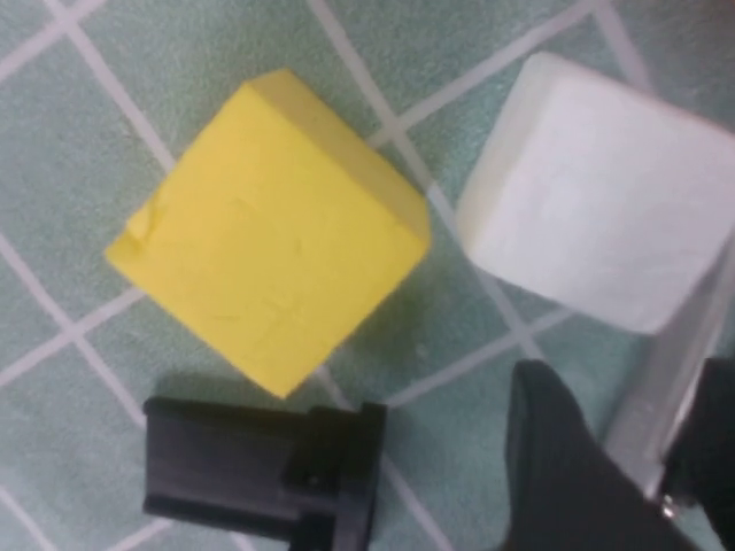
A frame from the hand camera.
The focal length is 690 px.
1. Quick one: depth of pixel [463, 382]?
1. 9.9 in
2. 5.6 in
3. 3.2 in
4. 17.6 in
2.
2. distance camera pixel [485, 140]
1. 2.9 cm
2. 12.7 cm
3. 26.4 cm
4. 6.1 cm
2.
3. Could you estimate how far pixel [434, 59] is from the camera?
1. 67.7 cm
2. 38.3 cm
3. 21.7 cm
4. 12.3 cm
4.
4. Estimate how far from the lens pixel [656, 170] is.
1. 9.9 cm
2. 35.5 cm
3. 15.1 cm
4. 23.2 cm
1.
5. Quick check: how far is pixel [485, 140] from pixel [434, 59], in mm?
17 mm
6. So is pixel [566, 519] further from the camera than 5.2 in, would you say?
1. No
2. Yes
1.
